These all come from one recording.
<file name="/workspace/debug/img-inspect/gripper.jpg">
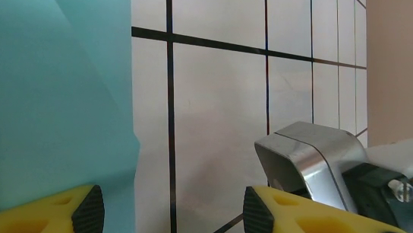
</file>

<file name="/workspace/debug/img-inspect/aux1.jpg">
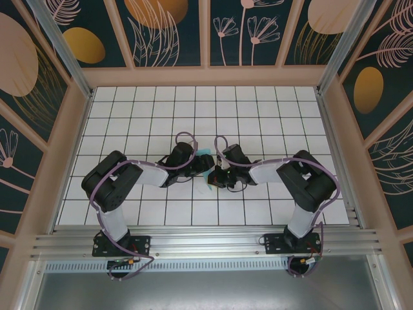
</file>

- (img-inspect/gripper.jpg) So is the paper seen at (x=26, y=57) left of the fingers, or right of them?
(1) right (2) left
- 2
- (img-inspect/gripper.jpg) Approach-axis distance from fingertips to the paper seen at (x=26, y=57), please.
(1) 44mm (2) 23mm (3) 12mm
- 3
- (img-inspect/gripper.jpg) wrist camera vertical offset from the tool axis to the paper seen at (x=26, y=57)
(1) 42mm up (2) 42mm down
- 1
